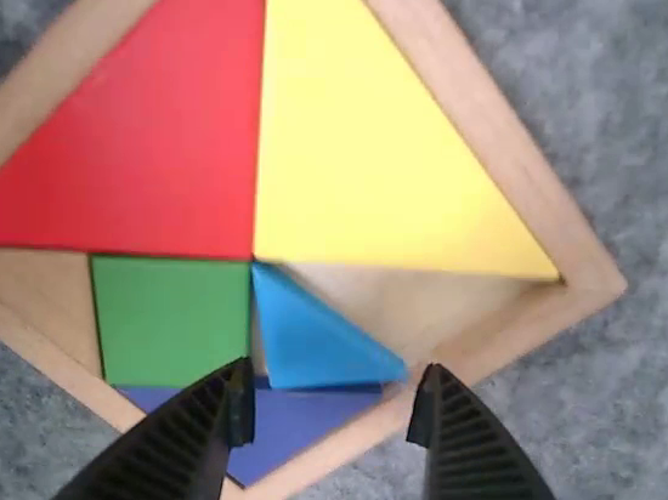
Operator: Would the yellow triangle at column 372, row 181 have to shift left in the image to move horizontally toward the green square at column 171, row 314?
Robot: yes
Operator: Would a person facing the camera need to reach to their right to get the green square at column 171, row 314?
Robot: yes
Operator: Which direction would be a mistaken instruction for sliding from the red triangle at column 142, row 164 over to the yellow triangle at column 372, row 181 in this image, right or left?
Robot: left
